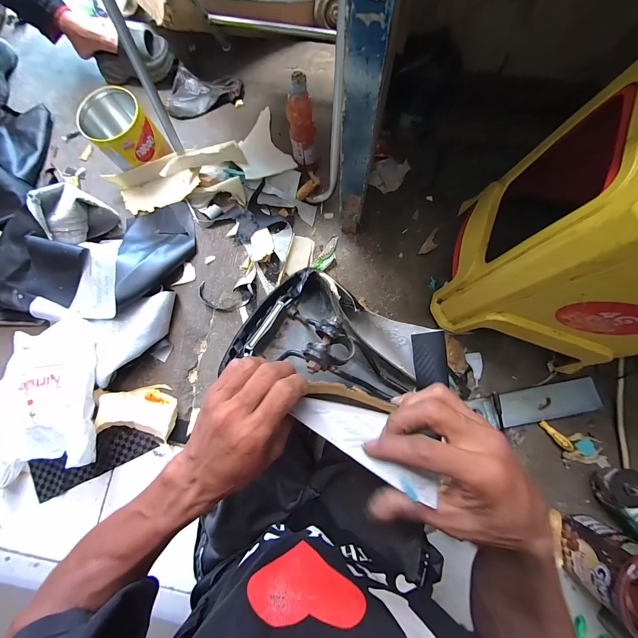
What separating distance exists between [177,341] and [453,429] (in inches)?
27.03

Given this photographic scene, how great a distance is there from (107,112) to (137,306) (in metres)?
0.481

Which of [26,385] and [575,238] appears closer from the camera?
[575,238]

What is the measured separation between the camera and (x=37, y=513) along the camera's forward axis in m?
0.634

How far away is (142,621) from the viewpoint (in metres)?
0.245

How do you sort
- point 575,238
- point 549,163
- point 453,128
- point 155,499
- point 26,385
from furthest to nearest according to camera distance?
1. point 453,128
2. point 26,385
3. point 549,163
4. point 575,238
5. point 155,499

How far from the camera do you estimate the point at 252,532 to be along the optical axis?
1.243ft

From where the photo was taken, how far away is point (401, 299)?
71.0 centimetres

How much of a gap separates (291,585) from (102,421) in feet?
1.970

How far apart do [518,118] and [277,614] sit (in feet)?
3.620

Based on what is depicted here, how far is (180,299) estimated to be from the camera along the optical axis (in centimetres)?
73.1

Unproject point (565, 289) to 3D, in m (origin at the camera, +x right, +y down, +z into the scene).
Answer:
(0.353, -0.042, 0.397)

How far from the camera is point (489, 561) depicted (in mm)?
280

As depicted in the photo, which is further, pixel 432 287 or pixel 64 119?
pixel 64 119

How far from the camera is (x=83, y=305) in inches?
26.95

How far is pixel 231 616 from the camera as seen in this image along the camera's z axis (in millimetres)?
206

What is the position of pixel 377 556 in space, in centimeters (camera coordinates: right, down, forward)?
(7.5, 30.5, 35.6)

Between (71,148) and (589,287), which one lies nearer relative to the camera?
(589,287)

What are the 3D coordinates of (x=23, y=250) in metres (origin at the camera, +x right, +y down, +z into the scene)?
(-0.719, -0.166, 0.677)

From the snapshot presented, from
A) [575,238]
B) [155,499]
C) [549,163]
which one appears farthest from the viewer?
[549,163]

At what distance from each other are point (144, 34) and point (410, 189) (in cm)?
85.8

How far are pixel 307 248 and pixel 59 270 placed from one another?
2.006ft

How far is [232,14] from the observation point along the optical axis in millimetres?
699
